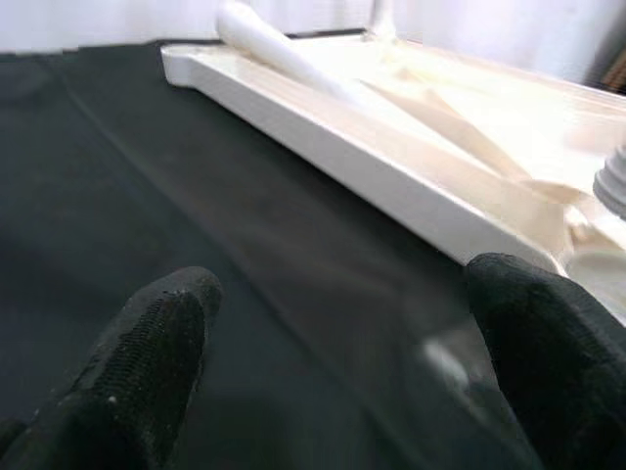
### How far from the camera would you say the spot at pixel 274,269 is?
Roughly 208 millimetres.

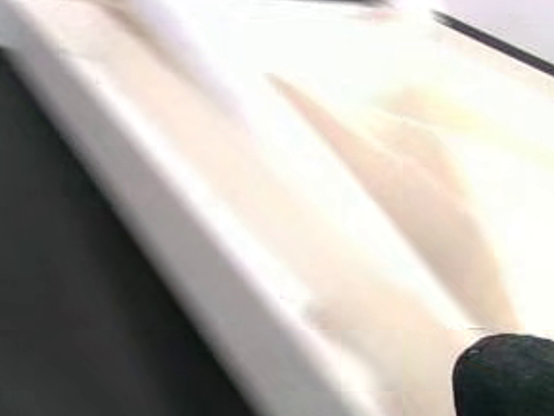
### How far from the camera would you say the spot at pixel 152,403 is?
Roughly 219 millimetres.

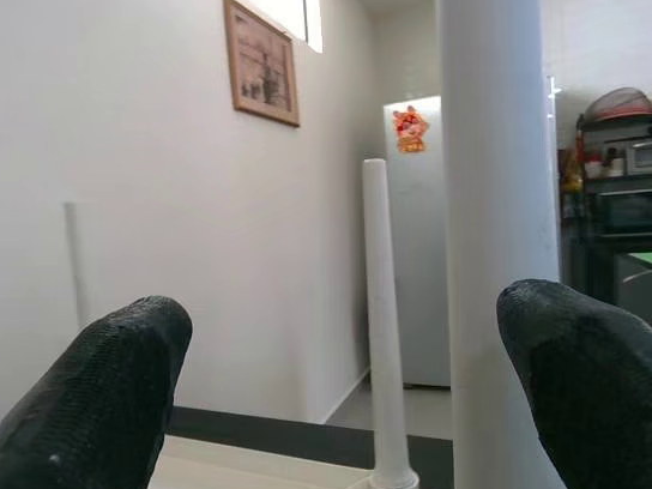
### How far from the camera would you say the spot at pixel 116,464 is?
Roughly 64 millimetres.

